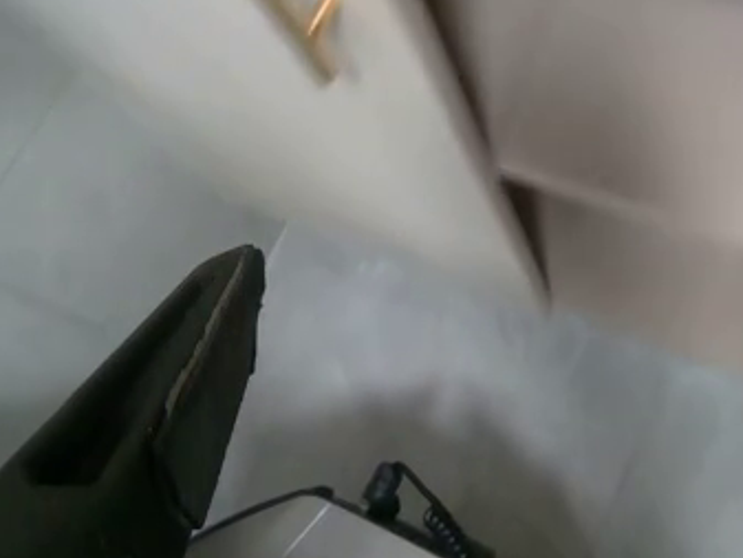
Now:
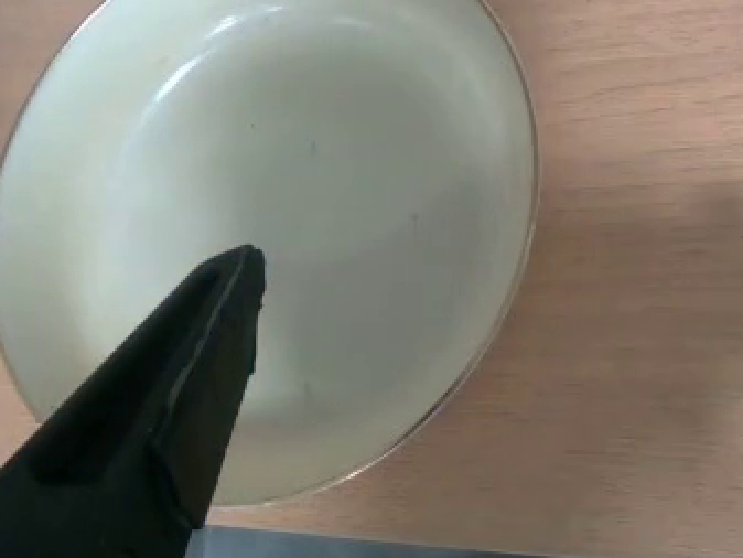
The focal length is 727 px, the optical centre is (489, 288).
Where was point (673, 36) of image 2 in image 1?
out of view
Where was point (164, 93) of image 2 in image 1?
out of view
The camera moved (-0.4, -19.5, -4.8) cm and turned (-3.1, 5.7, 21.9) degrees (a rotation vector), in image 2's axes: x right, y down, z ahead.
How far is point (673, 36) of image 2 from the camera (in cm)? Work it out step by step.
In image 1: out of view, so can't triangulate
Estimated depth ≈ 18.5 cm
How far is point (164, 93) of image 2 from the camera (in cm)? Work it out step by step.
In image 1: out of view, so can't triangulate
Estimated depth ≈ 20.9 cm
